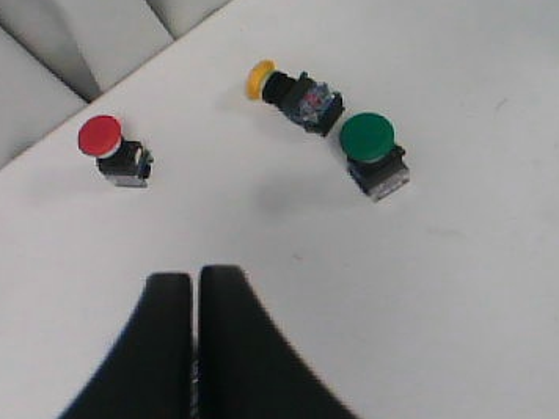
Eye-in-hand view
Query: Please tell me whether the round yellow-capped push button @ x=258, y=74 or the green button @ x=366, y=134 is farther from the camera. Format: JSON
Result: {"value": "round yellow-capped push button"}
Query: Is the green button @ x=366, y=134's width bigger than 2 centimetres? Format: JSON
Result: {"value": true}
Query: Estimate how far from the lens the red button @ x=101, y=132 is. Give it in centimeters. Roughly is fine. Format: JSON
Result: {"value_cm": 63}
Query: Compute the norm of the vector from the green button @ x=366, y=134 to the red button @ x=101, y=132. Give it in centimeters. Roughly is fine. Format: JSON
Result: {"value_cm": 22}
